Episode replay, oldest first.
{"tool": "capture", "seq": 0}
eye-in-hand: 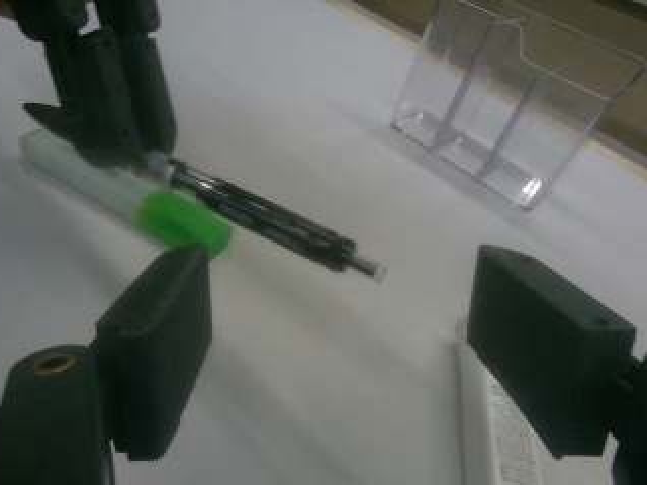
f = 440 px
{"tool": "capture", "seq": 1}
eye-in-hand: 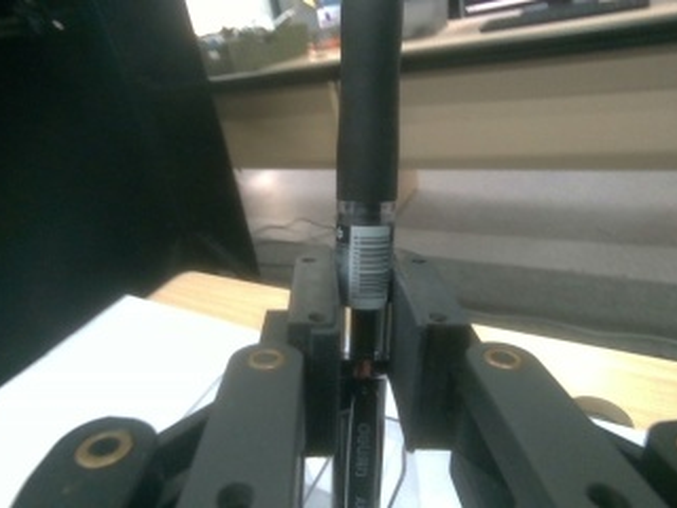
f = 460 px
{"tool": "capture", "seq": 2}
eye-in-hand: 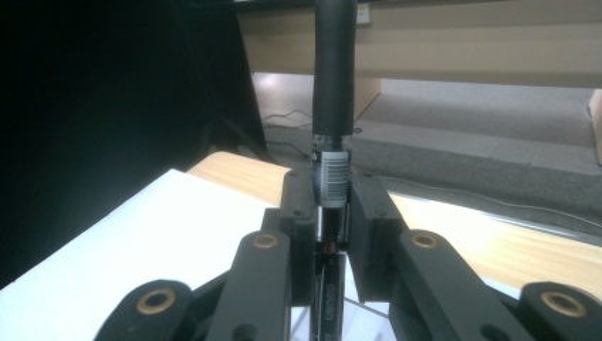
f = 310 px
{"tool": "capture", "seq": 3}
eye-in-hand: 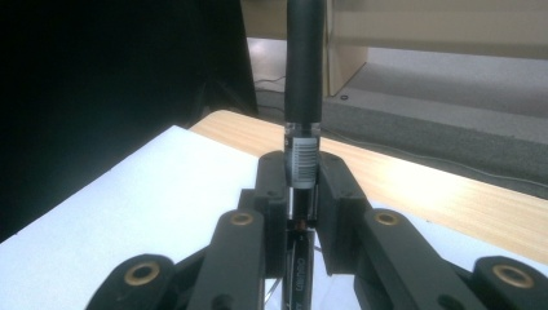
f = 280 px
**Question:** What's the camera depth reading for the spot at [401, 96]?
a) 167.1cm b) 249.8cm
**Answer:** a)

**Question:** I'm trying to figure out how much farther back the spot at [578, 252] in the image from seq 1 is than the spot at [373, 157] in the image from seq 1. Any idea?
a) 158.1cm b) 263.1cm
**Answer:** a)

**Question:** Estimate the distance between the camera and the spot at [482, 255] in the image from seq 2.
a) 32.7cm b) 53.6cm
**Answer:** a)

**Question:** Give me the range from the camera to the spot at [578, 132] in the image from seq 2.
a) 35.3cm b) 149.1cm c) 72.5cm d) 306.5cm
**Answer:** b)

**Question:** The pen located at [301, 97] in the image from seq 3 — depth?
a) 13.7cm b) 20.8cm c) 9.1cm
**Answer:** c)

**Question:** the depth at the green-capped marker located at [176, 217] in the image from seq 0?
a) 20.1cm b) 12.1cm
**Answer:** a)

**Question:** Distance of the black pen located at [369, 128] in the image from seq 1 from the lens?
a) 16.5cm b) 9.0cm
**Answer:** b)

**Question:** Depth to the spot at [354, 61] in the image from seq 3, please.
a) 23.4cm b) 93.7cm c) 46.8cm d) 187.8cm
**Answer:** d)

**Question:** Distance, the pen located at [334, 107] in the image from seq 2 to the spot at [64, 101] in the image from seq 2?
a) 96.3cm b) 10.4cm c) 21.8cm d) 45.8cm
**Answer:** a)

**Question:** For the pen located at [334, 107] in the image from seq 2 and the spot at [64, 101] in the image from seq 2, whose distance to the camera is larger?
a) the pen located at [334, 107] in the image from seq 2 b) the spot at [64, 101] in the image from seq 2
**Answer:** b)

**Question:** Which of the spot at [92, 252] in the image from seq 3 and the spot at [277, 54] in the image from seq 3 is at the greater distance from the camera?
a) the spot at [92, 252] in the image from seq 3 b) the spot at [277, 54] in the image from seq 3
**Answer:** b)

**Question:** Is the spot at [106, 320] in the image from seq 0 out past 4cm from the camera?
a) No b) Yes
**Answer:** b)

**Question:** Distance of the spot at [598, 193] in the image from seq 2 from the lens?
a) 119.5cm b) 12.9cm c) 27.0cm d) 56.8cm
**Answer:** a)

